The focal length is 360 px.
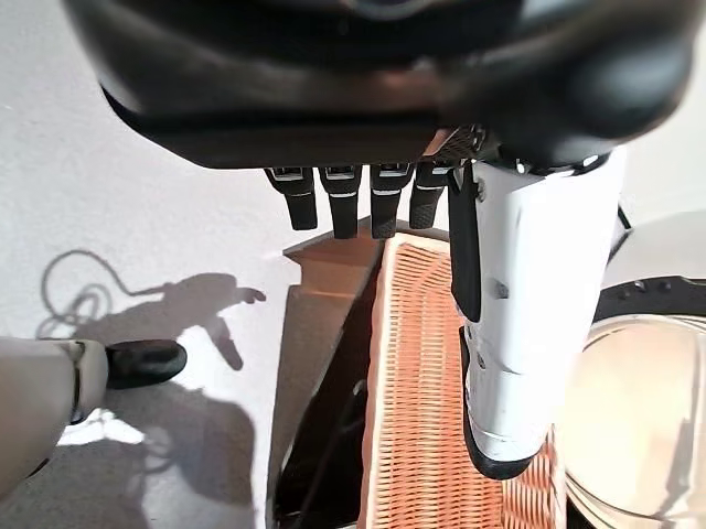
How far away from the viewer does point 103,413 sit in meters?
0.476

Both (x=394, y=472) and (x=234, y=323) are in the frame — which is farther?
(x=234, y=323)

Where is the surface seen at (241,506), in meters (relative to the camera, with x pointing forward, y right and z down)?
(0.532, -0.181, 0.369)

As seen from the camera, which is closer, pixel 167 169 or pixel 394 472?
pixel 394 472

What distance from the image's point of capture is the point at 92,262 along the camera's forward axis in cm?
51.3

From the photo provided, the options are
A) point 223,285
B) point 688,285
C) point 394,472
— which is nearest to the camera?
point 394,472

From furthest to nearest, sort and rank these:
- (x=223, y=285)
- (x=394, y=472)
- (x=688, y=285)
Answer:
(x=223, y=285), (x=688, y=285), (x=394, y=472)

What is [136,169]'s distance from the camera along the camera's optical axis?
1.887 feet

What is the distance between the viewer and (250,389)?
1.883 feet

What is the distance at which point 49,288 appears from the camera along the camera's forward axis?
0.482 meters

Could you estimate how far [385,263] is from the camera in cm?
30.8

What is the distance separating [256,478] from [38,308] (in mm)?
390

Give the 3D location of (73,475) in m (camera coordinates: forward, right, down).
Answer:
(0.448, -0.364, 0.273)

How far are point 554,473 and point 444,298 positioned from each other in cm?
20.4

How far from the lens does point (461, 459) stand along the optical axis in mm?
363

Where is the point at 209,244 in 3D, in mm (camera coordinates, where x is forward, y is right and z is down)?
(606, -261, -26)

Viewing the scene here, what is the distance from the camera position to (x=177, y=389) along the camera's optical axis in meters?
0.524

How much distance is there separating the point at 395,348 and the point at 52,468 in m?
0.463

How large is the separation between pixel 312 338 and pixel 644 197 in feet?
4.677

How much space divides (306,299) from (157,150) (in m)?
0.358

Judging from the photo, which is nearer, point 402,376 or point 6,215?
point 402,376

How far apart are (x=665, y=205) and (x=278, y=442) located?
159.6cm

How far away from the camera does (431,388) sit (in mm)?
355
